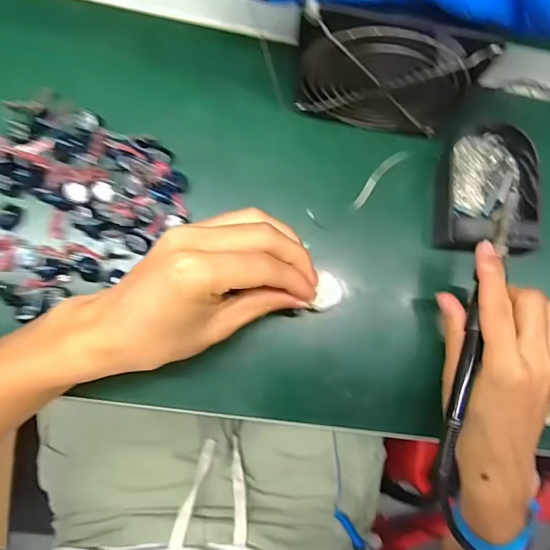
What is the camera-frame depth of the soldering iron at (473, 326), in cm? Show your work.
Edges: (512, 178), (440, 470)
True size across the line of sight ≈ 20.3 cm
Size in the image = sqrt((512 - 440)^2 + (470 - 178)^2) = 301 px
Focal length ≈ 440 px
Depth = focal length * true size / size in the image = 440 * 20.3 / 301 = 29.7 cm
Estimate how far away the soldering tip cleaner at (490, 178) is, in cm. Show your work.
Edges: (510, 124), (510, 253)
True size across the line of sight ≈ 10.1 cm
Size in the image = 253 - 124 = 129 px
Depth = focal length * true size / size in the image = 440 * 10.1 / 129 = 34.4 cm
